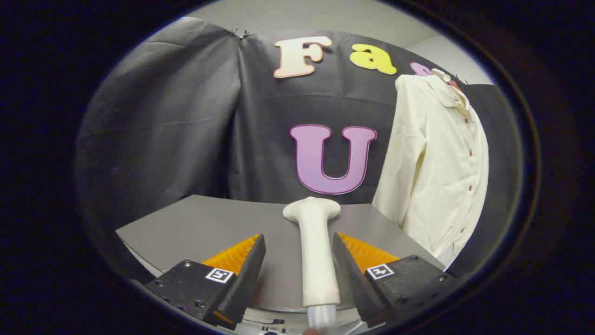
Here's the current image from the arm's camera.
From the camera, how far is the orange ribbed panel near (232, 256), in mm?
94 mm

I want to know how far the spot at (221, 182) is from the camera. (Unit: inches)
19.5 in

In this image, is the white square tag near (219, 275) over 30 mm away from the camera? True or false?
True

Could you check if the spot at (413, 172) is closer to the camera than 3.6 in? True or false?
False

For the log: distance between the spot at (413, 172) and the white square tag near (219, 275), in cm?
29.5 cm

